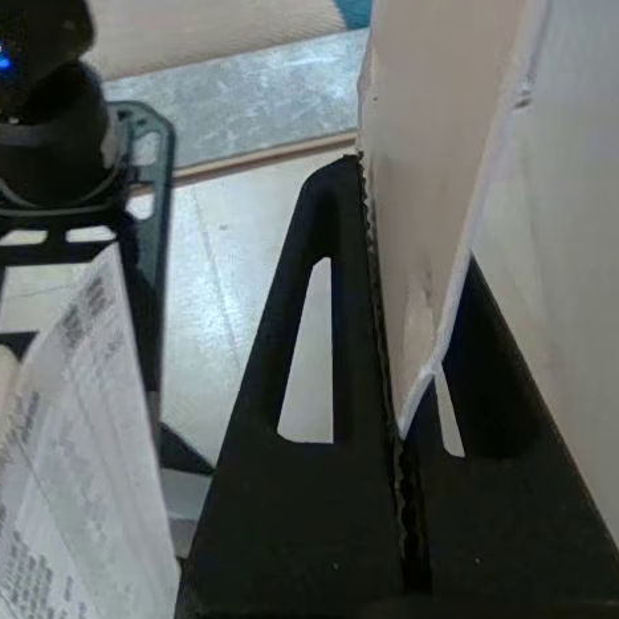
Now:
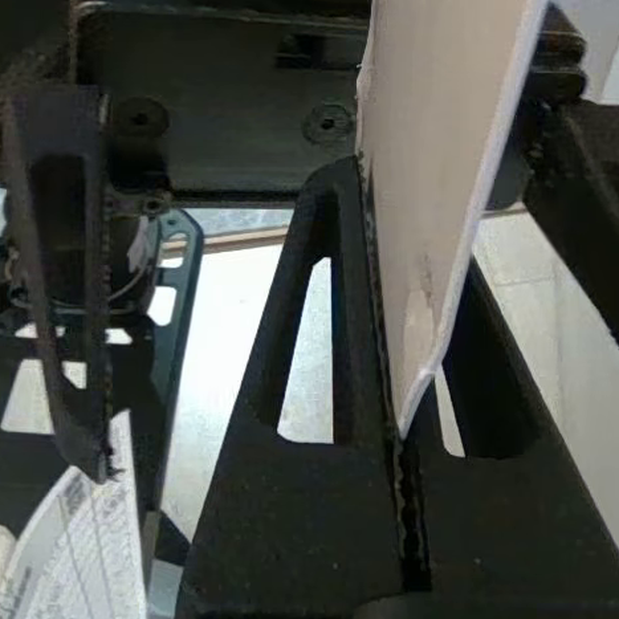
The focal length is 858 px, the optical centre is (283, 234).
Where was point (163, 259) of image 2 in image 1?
[137, 157]
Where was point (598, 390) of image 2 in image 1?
[580, 269]
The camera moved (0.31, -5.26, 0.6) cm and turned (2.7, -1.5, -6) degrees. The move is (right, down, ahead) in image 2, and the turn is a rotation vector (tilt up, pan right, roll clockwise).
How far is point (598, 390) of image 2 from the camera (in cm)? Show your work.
In image 1: (580, 269)
Lens distortion: small
Without the rotation = (580, 269) rotated by (-2.7, 1.5, 6) degrees = (599, 343)
Parallax in y = 343 − 390 = -47 px
Pixels from centre = 343 − 234 = 109 px
Depth = (focal length × move down − pixels from centre × move ahead) ÷ parallax = (858 × (-5.26) − 109 × 0.6) ÷ (-47) = (-4513.08 − 65.4) ÷ (-47) = -4578.48 ÷ (-47) = 97.4 cm
